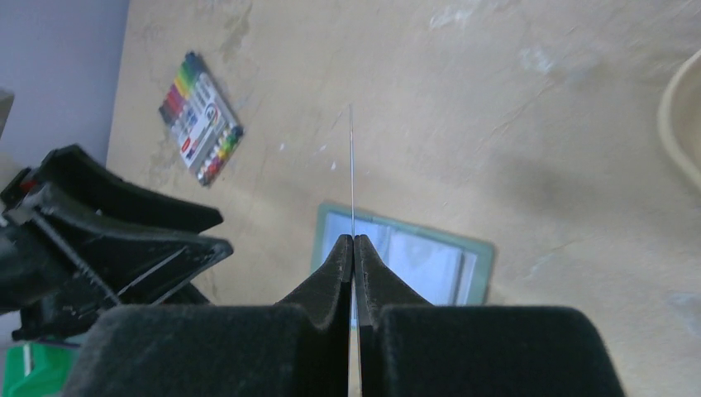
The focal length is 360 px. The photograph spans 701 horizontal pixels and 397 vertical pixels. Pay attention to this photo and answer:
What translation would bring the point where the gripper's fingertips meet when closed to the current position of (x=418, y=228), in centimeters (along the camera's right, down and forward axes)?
(5.0, 0.4, 13.6)

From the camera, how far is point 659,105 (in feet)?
0.65

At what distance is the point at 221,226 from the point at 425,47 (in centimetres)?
30.6

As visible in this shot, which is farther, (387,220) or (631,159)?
(387,220)

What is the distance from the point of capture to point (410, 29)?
28.4cm

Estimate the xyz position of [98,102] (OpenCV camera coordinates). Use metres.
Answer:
(-0.446, -0.175, 0.612)

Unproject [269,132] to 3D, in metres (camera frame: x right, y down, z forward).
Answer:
(-0.093, -0.076, 0.380)

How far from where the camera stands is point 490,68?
0.25 metres

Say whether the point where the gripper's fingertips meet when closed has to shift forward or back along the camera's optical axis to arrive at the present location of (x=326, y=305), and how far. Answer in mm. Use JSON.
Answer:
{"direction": "back", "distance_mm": 73}

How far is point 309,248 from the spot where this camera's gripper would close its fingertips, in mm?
210

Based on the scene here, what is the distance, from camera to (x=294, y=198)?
0.36 metres

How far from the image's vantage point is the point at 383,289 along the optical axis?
88 millimetres

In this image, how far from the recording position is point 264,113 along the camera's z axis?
38.5 cm

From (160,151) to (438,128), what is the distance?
0.42 meters

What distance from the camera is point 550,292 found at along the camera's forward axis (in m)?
0.23

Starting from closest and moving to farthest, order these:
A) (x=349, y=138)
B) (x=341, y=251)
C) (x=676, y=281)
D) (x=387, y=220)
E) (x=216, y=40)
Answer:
(x=341, y=251), (x=676, y=281), (x=387, y=220), (x=349, y=138), (x=216, y=40)

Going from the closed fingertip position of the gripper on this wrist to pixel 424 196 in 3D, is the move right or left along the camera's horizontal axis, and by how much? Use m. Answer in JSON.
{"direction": "right", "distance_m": 0.054}

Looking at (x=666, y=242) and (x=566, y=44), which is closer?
(x=666, y=242)

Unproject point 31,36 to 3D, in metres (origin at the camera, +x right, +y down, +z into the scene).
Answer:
(-0.474, -0.244, 0.517)

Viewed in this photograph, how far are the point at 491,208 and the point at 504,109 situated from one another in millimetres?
69

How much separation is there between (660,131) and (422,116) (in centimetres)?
14.7

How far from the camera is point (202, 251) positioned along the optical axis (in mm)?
258

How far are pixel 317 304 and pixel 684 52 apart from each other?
0.24 meters

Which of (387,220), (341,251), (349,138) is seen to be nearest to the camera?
(341,251)

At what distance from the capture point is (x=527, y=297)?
0.793 ft

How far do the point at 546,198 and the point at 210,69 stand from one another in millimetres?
399

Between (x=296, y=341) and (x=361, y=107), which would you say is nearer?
(x=296, y=341)
